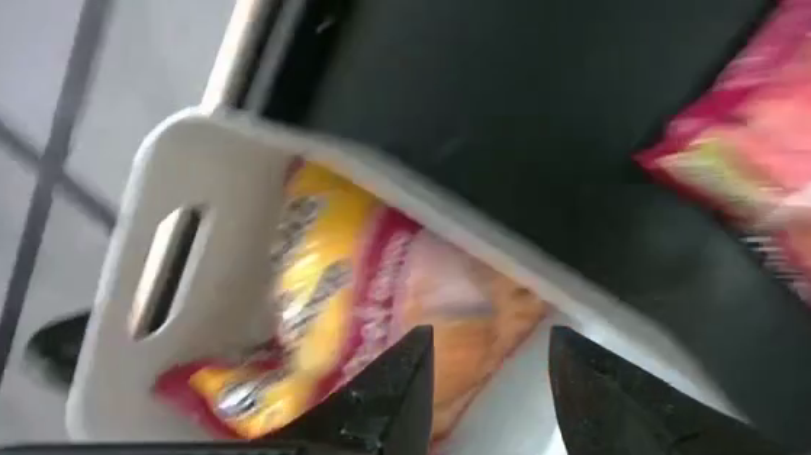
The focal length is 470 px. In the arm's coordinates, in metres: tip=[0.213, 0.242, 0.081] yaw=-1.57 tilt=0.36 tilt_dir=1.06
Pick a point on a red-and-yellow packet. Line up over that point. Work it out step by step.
Red-and-yellow packet: pixel (337, 312)
Going straight down, the gripper lands at: (524, 299)
Error right in the picture ~ -0.060 m
Error up in the picture ~ -0.005 m
Picture right, in the arm's axes = (cos(yaw), sin(yaw)) = (cos(-1.57), sin(-1.57)) = (0.001, -1.000)
Picture up, in the arm's axes = (-sin(yaw), cos(yaw)) = (1.000, 0.001)
Move = error right * picture right + error up * picture up = -0.060 * (0.001, -1.000) + (-0.005) * (1.000, 0.001) = (-0.005, 0.060) m
New position = tip + move = (0.213, 0.242) + (-0.005, 0.060) = (0.208, 0.302) m
Distance to move = sqrt((-0.005)**2 + 0.060**2) = 0.060 m
Lined up before the move (within 0.02 m)? 0.060 >= 0.02, so no
